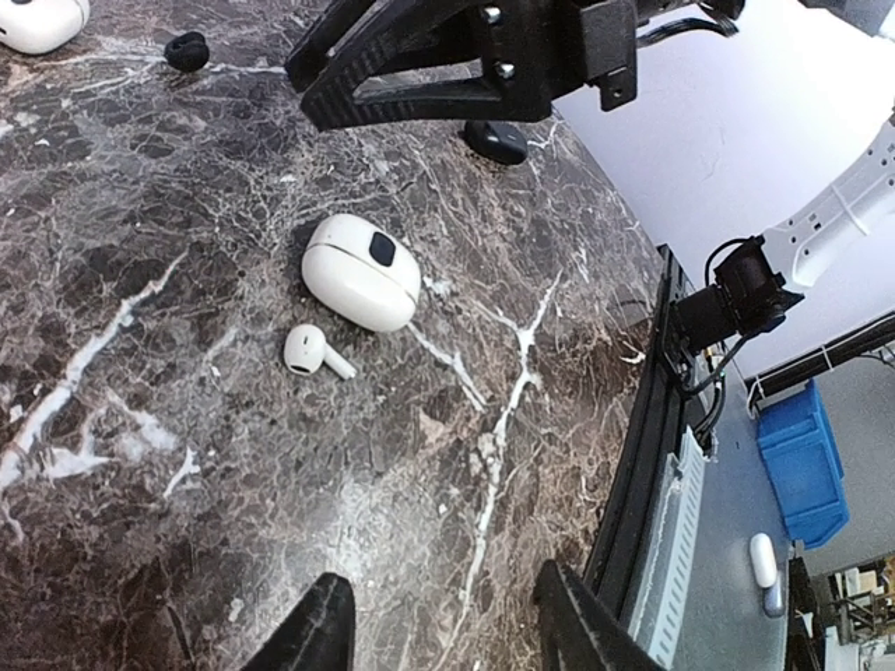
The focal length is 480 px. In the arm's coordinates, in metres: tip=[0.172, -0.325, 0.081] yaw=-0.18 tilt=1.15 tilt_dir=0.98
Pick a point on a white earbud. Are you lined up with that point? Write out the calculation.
White earbud: pixel (305, 352)
Where the gripper would land, going straight down: (301, 594)
Gap right in the image: about -0.013 m
Gap up in the image: about 0.082 m
Image right, in the arm's axes = (cos(yaw), sin(yaw)) = (cos(-0.18), sin(-0.18)) = (0.984, -0.179)
Image up, in the arm's axes = (-sin(yaw), cos(yaw)) = (0.179, 0.984)
Move = gap right * image right + gap up * image up = -0.013 * (0.984, -0.179) + 0.082 * (0.179, 0.984) = (0.002, 0.083) m
Target = tip + move = (0.172, -0.325) + (0.002, 0.083) = (0.174, -0.242) m
Length of the move = sqrt(0.002^2 + 0.083^2) = 0.083 m
Lined up (within 0.02 m)? 0.083 >= 0.02, so no
